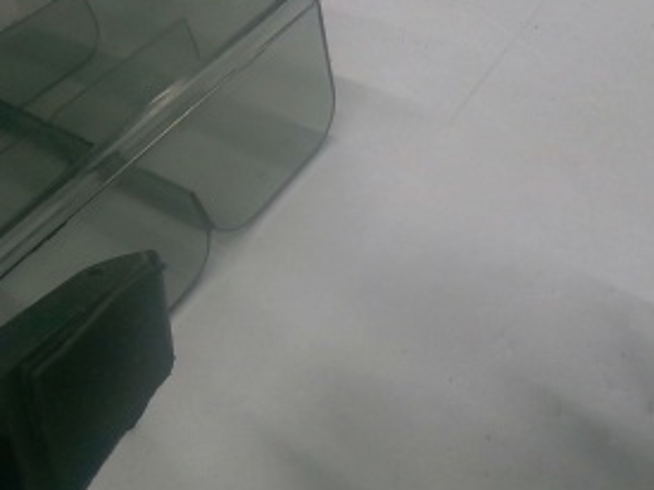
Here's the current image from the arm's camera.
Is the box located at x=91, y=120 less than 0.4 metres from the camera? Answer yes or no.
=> yes
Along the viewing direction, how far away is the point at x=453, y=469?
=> 0.11 metres
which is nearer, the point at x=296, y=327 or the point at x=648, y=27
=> the point at x=296, y=327
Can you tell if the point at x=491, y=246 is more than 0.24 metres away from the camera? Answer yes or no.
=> no
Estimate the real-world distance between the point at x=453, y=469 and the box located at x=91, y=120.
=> 0.17 metres
